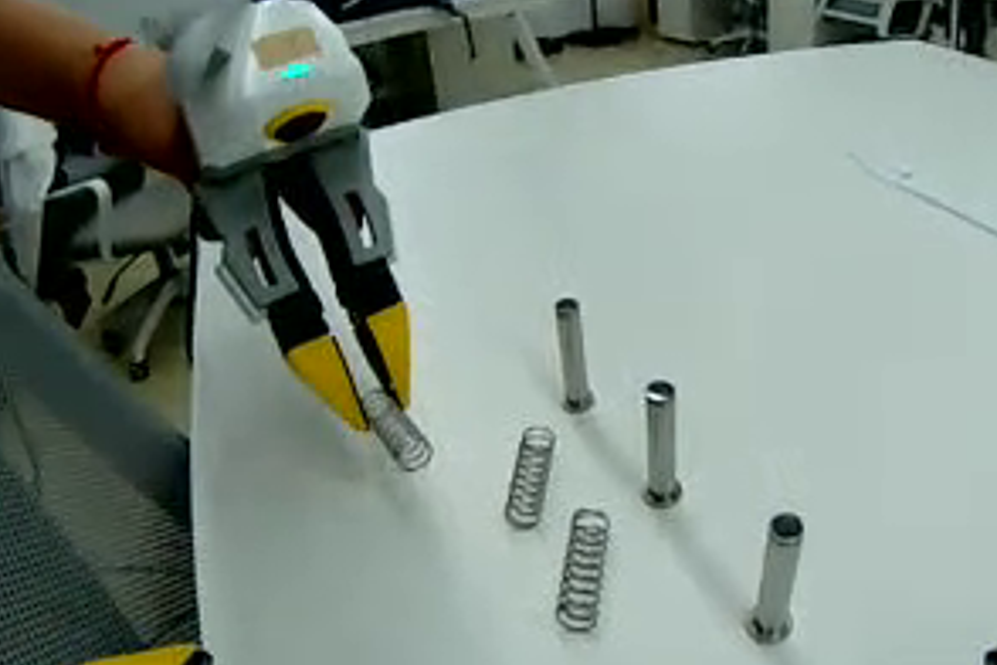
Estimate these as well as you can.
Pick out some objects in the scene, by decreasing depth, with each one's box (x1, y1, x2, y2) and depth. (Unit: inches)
- metal pin: [556, 299, 593, 414]; 14.3 in
- metal pin: [644, 380, 682, 509]; 12.0 in
- metal pin: [746, 512, 804, 645]; 9.4 in

